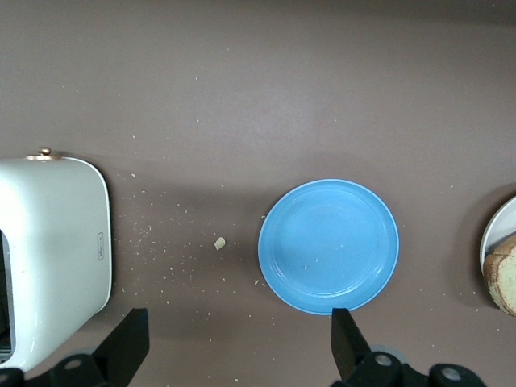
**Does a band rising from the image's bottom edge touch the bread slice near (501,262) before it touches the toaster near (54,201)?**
Yes.

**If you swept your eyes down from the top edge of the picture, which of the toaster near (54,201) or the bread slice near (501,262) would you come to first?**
The toaster.

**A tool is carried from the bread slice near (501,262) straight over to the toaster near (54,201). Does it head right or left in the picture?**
Left.

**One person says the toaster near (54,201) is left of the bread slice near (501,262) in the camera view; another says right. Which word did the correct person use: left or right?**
Left.

